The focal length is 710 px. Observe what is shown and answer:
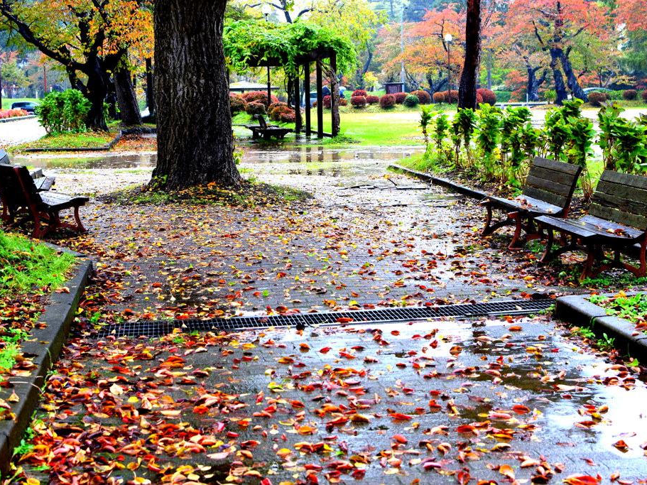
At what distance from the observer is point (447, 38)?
4708cm

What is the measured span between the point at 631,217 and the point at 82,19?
1009 inches

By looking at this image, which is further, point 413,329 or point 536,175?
point 536,175

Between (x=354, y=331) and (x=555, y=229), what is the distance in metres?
2.93

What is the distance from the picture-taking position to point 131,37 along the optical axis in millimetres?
27196

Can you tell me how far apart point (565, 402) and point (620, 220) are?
333cm

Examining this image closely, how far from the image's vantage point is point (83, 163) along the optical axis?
19513 millimetres

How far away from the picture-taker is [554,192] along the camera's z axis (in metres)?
8.17

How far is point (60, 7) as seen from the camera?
2690 cm

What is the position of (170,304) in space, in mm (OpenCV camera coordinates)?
(-1334, 546, 6214)

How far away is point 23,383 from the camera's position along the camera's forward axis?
386cm

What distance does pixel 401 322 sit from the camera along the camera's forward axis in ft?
18.9

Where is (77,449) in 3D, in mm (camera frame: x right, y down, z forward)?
(-1211, 1022, 3511)

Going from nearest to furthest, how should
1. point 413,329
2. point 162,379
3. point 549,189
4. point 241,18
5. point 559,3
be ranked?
1. point 162,379
2. point 413,329
3. point 549,189
4. point 241,18
5. point 559,3

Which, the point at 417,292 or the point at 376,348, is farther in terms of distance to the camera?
the point at 417,292

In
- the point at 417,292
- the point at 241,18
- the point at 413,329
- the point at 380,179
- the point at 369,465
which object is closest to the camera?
the point at 369,465

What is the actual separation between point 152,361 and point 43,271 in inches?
74.1

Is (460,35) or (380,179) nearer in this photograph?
(380,179)

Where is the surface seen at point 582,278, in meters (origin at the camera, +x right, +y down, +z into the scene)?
(2.47, 0.35, 6.74)

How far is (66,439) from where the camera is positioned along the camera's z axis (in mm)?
3616

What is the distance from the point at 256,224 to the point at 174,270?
8.45 ft

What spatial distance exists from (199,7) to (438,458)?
30.6ft

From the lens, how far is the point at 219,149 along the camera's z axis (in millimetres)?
11728
